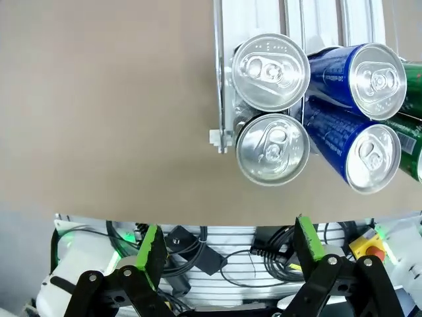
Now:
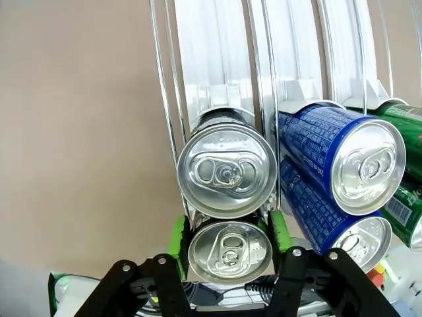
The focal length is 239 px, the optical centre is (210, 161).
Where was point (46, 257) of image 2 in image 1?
[59, 198]
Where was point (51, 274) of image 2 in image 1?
[55, 230]
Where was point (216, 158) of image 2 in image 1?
[264, 58]
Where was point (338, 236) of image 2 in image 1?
[356, 138]
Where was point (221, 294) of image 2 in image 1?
[225, 258]
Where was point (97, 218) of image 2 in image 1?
[121, 153]
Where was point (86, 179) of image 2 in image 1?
[118, 113]
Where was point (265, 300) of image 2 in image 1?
[268, 271]
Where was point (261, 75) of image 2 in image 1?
[288, 32]
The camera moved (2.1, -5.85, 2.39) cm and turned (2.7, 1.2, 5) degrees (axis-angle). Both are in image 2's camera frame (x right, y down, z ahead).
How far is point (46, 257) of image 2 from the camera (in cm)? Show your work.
Same point in image 1: (59, 198)
Lens distortion: too large to triangulate
Depth ~ 30.4 cm
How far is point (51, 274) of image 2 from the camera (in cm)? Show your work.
Same point in image 1: (55, 230)
Lens distortion: too large to triangulate
Depth ~ 50.5 cm
